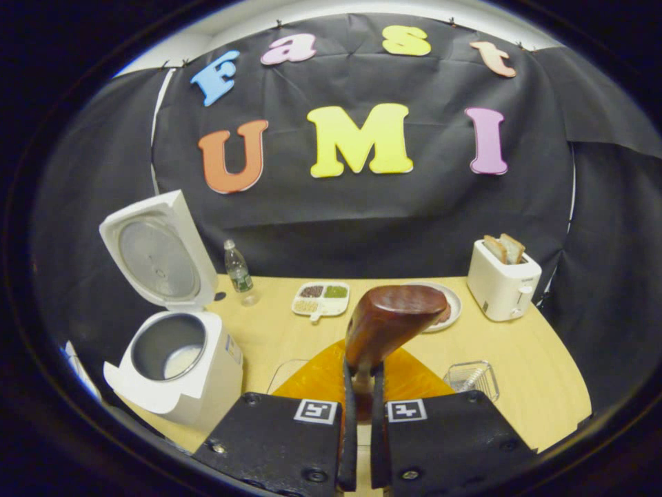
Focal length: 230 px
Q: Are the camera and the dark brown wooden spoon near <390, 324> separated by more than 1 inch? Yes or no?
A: yes
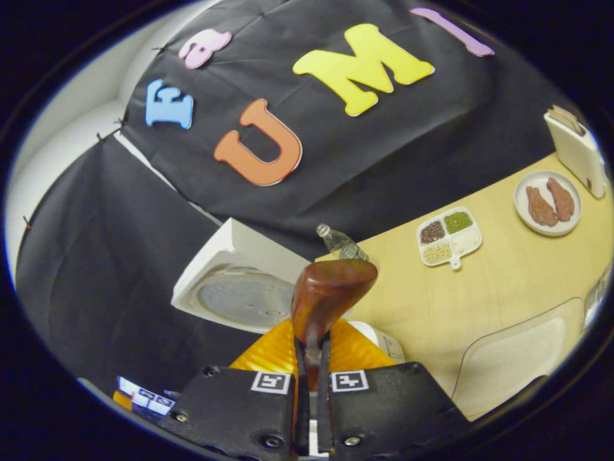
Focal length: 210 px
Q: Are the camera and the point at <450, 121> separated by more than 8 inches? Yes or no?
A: yes
